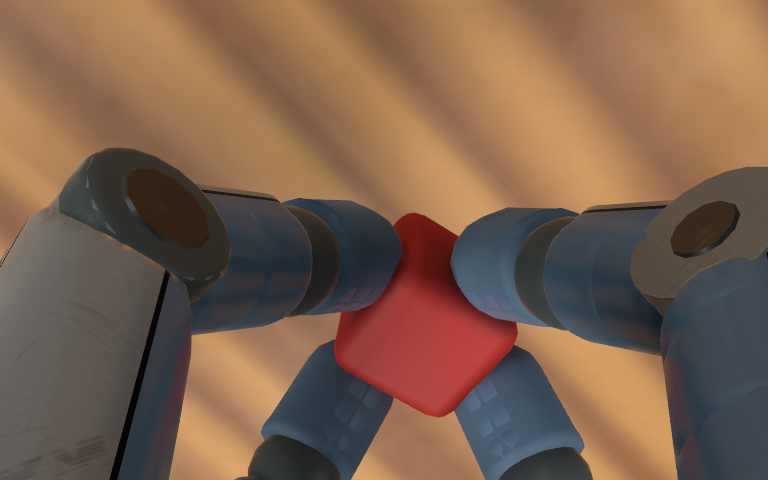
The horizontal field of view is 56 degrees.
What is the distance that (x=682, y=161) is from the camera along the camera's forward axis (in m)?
0.232

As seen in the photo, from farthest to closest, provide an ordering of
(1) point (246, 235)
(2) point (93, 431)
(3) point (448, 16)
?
(3) point (448, 16)
(1) point (246, 235)
(2) point (93, 431)

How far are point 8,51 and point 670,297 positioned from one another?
0.223 metres

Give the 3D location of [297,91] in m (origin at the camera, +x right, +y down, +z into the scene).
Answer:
(-0.027, -0.047, 0.230)

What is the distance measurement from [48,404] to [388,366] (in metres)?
0.092

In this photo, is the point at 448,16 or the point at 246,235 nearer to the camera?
the point at 246,235

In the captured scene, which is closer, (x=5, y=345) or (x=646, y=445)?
(x=5, y=345)

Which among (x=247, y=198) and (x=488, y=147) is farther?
(x=488, y=147)

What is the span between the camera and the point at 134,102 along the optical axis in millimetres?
236

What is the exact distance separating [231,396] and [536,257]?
20.1 centimetres

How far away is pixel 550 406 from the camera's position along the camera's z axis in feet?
0.482

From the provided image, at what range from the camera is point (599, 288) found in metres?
0.100

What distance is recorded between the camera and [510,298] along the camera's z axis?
0.413ft

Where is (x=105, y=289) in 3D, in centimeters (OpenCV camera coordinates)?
(-2.8, 0.5, 7.3)

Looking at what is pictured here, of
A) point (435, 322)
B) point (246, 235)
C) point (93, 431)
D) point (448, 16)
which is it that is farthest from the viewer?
point (448, 16)

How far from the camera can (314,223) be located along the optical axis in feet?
0.400

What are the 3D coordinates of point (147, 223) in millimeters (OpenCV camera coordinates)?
(-27, -2, 84)

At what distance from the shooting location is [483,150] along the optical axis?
9.25 inches

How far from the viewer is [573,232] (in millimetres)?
110

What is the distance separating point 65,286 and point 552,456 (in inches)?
3.98

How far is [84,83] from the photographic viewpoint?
0.235 metres

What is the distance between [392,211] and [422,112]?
0.036 m
